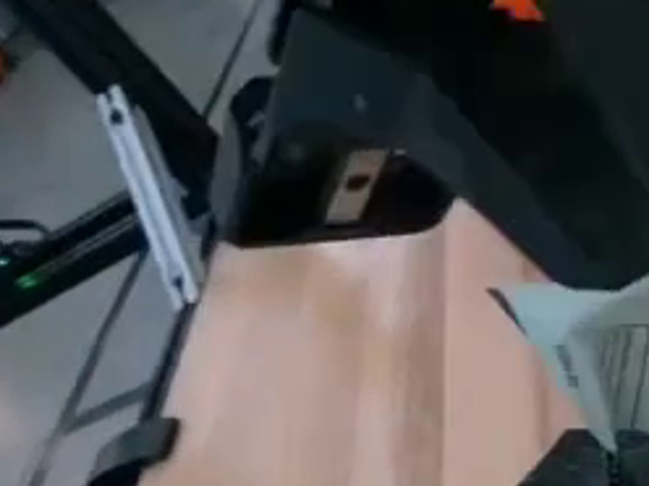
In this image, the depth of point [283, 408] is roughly 0.415 m.
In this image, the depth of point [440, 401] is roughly 0.346 m.
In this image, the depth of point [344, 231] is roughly 0.204 m.
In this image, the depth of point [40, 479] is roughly 2.417 m.
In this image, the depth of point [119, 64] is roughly 0.596 m.
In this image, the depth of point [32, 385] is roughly 2.904 m.
